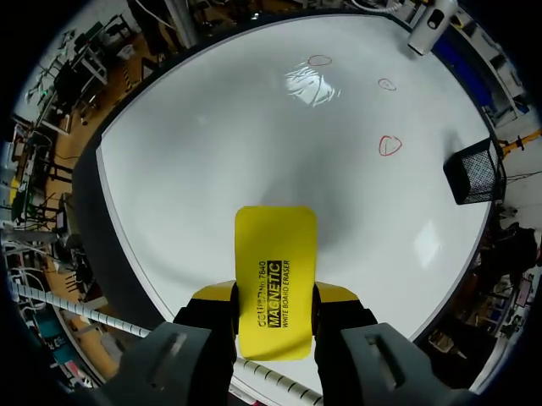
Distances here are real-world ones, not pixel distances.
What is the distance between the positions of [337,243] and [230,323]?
0.446 feet

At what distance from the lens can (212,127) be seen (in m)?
0.183

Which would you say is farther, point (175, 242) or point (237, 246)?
point (175, 242)

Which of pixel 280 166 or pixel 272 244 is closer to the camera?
pixel 272 244

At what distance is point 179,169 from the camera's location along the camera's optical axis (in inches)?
7.02

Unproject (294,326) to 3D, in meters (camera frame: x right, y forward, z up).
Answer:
(0.011, 0.087, -0.071)

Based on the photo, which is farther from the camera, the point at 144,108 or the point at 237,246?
the point at 144,108

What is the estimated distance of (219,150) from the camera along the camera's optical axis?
0.180 meters

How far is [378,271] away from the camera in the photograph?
6.58 inches

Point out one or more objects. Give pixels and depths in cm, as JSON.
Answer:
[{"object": "eraser", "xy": [275, 283], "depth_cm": 9.1}]

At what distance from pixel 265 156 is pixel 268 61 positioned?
0.519ft

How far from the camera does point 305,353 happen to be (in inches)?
3.30

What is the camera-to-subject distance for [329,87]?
188mm

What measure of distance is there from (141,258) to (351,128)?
29.9 centimetres

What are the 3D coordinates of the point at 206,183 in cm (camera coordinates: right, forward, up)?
(-7.3, 17.7, 2.4)

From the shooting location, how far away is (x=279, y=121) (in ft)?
0.599

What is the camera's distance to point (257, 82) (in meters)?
0.189

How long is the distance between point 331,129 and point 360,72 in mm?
137
